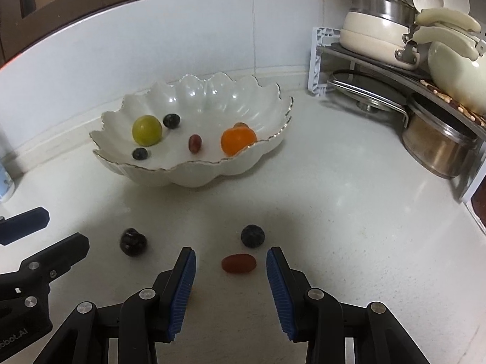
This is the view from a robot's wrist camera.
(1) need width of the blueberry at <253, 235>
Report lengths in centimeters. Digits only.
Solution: 2.2
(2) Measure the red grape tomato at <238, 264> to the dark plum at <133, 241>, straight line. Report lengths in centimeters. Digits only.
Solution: 10.1
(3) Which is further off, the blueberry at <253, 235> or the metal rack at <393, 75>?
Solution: metal rack
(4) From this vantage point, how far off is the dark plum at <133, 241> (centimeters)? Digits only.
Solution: 18.8
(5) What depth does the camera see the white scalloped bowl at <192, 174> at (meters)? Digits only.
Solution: 0.199
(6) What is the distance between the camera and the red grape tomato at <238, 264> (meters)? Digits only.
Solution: 0.179
